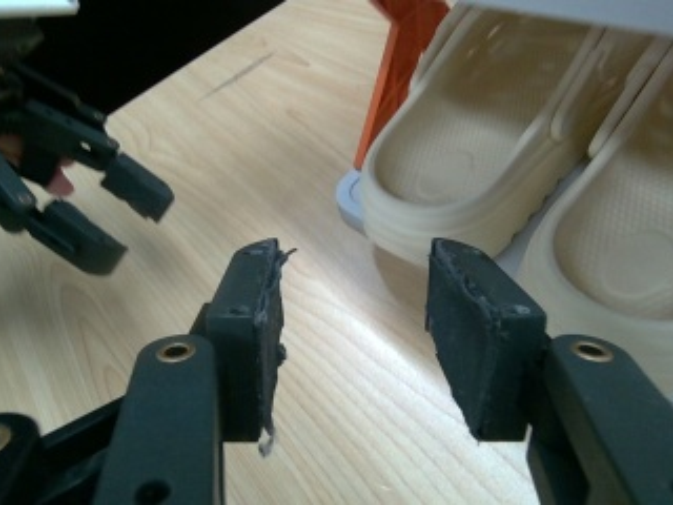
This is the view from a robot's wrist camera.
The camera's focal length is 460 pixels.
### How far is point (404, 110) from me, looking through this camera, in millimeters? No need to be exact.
255

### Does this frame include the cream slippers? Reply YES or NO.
YES.

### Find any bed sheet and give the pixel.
Bed sheet not visible.

